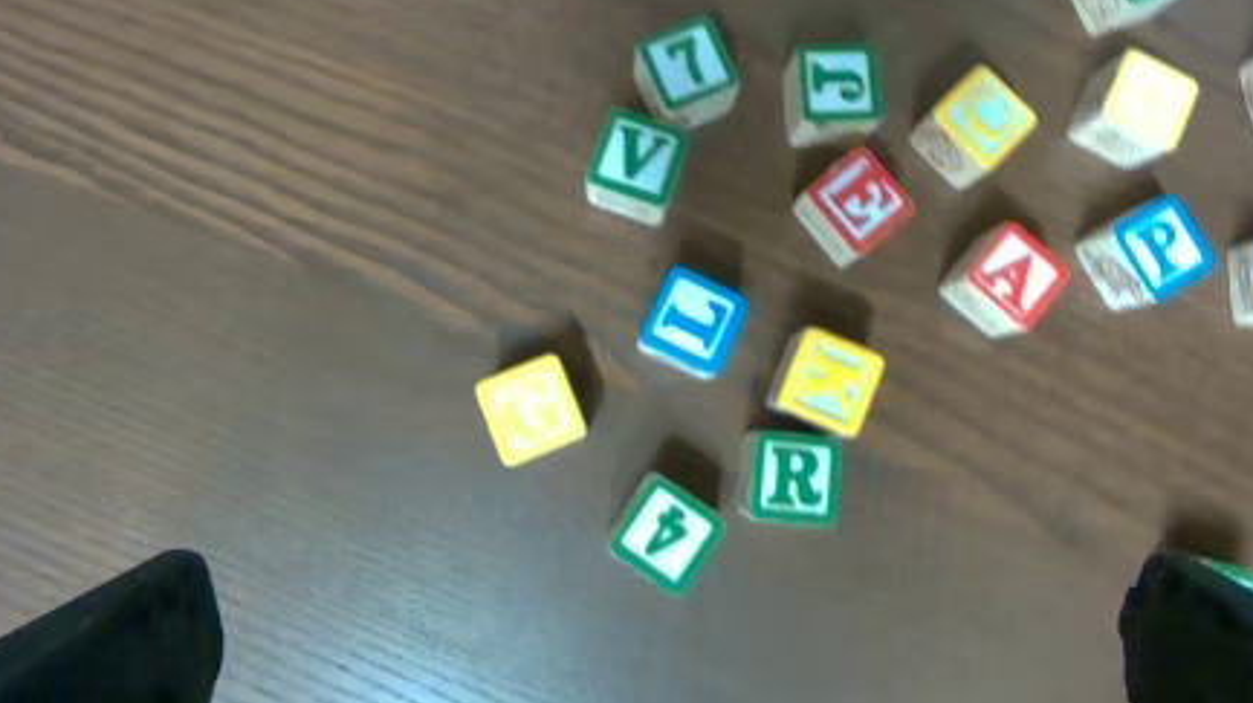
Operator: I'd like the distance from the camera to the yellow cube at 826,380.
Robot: 327 mm
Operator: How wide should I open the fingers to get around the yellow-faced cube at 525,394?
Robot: 30 mm
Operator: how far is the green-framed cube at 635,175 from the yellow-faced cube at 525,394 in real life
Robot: 86 mm
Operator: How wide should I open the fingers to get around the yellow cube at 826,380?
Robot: 32 mm
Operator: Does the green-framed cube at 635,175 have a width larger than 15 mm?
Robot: yes
